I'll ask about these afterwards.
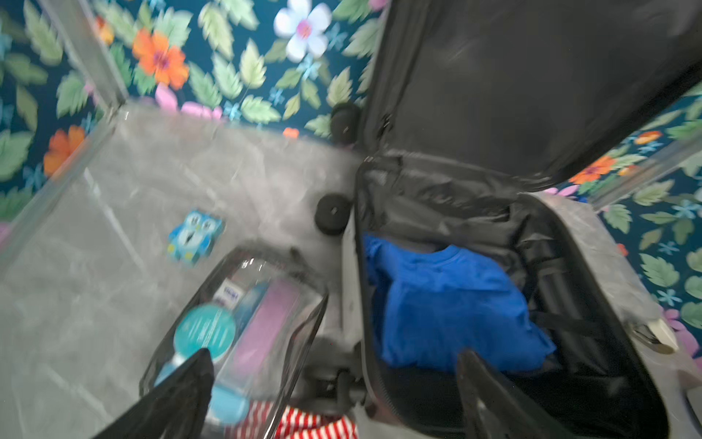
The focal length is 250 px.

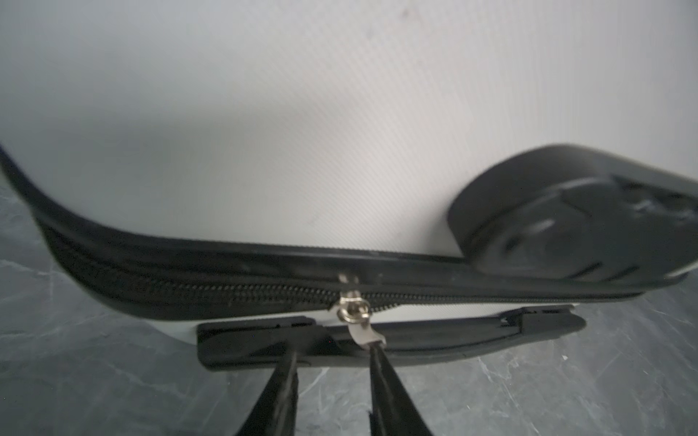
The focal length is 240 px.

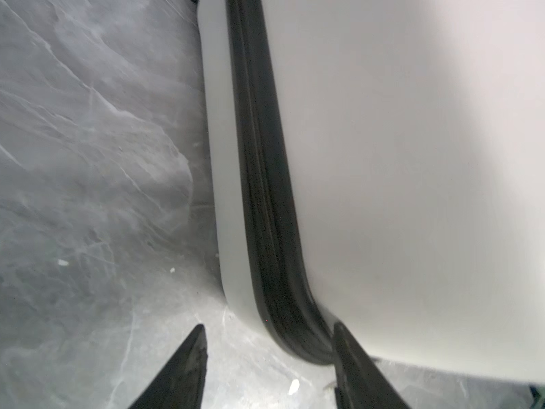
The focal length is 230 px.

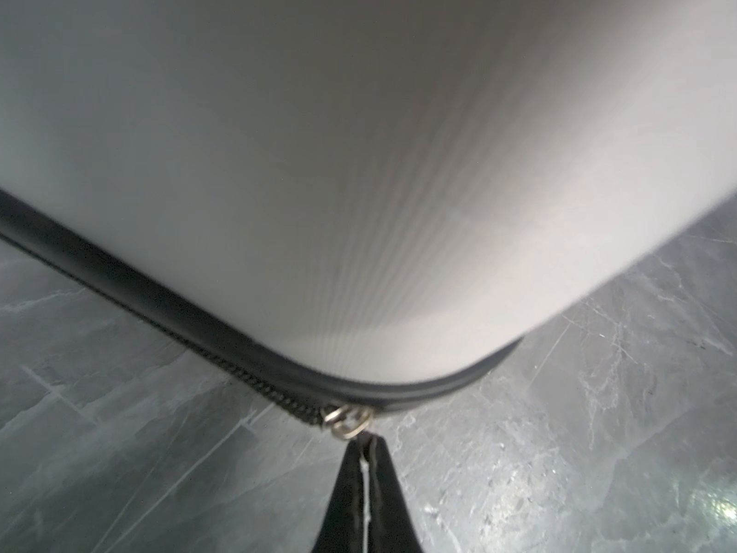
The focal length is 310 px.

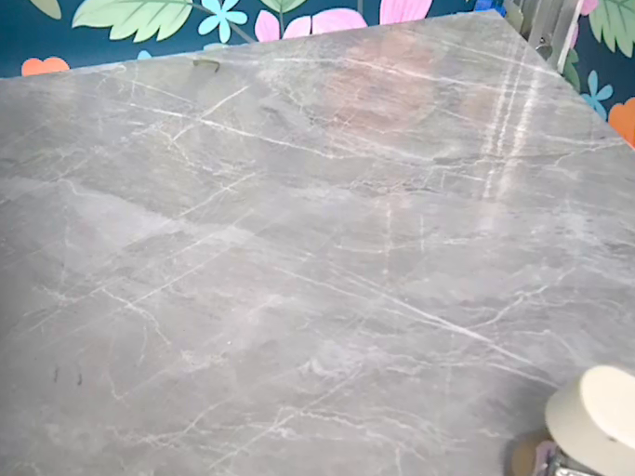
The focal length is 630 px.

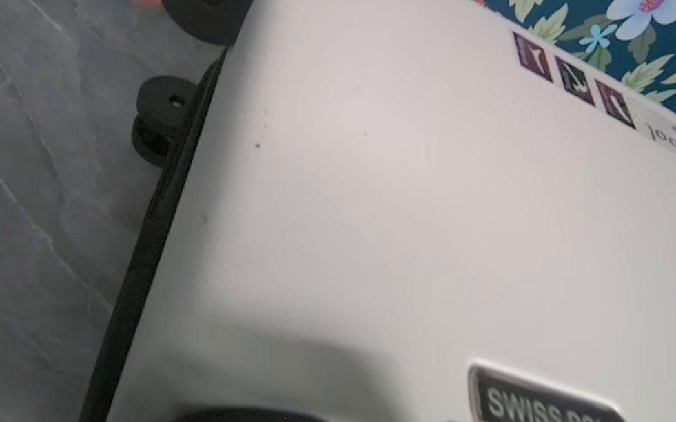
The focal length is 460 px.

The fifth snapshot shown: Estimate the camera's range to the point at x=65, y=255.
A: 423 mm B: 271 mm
B
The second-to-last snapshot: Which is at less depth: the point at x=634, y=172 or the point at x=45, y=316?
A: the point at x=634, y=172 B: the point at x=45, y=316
B
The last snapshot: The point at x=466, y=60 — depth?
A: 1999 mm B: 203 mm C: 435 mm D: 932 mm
B
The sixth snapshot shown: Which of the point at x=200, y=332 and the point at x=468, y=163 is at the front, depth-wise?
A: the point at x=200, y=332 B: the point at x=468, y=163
A
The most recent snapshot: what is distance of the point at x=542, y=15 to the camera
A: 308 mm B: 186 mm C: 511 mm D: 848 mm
C
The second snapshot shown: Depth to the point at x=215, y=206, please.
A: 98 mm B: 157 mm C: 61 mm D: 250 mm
C
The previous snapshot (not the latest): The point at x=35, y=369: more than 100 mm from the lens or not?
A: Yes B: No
A
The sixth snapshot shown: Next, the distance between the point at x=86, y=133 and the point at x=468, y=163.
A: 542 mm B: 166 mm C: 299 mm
C
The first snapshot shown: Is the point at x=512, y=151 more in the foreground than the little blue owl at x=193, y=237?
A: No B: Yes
A
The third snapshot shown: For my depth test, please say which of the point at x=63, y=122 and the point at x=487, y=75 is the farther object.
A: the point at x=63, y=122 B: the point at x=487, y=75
A
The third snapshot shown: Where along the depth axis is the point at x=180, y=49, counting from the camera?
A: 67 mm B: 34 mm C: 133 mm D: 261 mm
D
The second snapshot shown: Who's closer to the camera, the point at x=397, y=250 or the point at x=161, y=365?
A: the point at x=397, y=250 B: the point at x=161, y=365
A
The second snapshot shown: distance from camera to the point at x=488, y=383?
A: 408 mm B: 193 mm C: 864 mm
B
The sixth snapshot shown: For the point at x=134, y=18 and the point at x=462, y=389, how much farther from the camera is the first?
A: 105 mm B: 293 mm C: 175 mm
B
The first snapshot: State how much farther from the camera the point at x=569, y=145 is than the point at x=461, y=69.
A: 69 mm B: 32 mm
A
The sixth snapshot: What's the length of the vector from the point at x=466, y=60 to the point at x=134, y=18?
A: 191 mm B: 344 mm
B
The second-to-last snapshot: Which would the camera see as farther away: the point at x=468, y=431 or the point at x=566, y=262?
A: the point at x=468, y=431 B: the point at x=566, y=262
B
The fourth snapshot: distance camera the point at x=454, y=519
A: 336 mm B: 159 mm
B
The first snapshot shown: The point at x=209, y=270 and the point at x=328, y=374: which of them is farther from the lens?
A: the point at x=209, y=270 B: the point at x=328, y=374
A
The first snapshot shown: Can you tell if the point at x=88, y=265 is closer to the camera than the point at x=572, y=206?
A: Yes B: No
A
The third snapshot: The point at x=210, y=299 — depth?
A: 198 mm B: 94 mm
A
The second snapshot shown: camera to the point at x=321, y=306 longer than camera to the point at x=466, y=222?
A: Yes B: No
A
